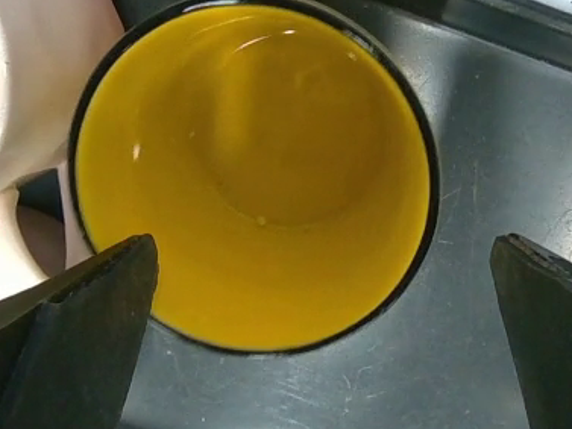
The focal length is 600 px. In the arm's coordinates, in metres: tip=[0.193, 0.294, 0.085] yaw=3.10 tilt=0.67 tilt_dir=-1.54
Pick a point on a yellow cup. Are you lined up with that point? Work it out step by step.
Yellow cup: pixel (254, 170)
Spot straight below the gripper: (337, 191)
Error right in the image ≈ -0.029 m
Error up in the image ≈ 0.007 m
Image right, in the arm's axes = (cos(yaw), sin(yaw)) = (cos(3.10), sin(3.10)) = (-0.999, 0.042)
Image up, in the arm's axes = (-sin(yaw), cos(yaw)) = (-0.042, -0.999)
Move = error right · image right + error up · image up = -0.029 · (-0.999, 0.042) + 0.007 · (-0.042, -0.999) = (0.029, -0.008) m
Goal = tip + move = (0.193, 0.294) + (0.029, -0.008) = (0.222, 0.286) m
Distance to move = √(0.029² + (-0.008)²) = 0.030 m
Lined up (within 0.02 m)? 0.030 ≥ 0.02, so no
